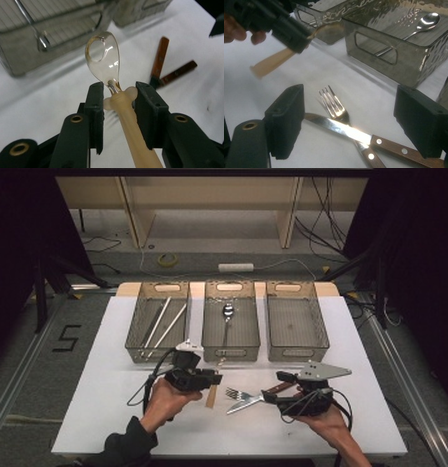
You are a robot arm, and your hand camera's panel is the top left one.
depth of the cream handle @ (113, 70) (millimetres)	101
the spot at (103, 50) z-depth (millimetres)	103
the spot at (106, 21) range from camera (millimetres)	204
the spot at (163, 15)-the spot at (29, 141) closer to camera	spot at (29, 141)
